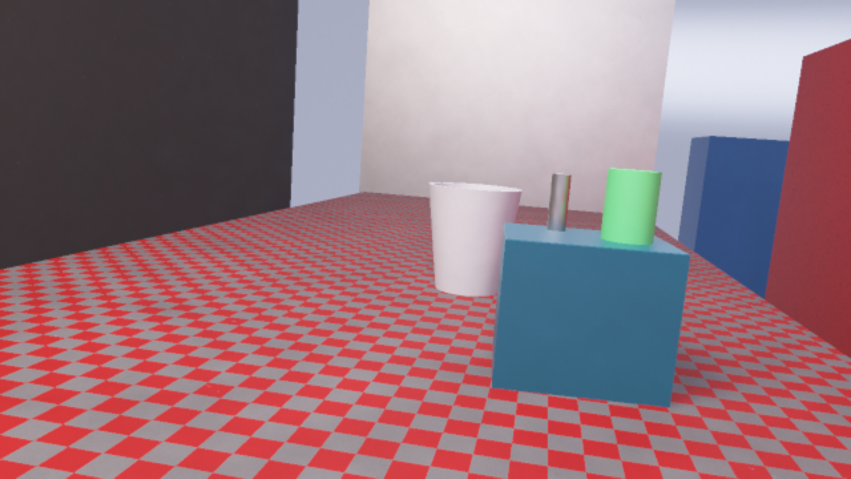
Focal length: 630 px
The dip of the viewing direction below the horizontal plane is 9 deg.
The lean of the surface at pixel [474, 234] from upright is 8 deg.
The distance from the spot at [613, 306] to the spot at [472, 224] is 0.191 meters.
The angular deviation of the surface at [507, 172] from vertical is 0 deg.
